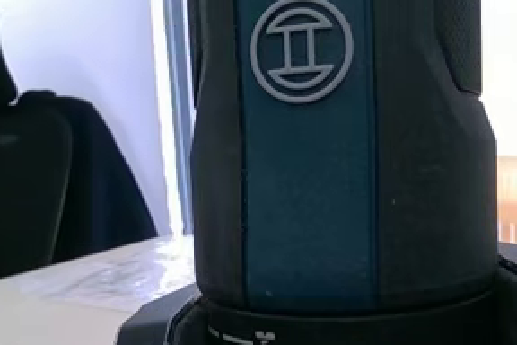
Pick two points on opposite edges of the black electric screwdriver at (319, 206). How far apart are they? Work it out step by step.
Actual size ≈ 3.5 cm
Edge pixels: (195, 211), (495, 201)
Size in the image = sqrt((495 - 195)^2 + (211 - 201)^2) = 300 px
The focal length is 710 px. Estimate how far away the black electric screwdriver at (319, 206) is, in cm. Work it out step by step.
Depth = focal length * actual size / size in the image = 710 * 3.5 / 300 = 8.3 cm
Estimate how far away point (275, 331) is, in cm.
8.0
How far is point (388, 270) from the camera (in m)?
0.08
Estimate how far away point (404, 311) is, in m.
0.08
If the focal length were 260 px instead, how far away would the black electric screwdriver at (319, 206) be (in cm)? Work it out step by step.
Depth = focal length * actual size / size in the image = 260 * 3.5 / 300 = 3.0 cm
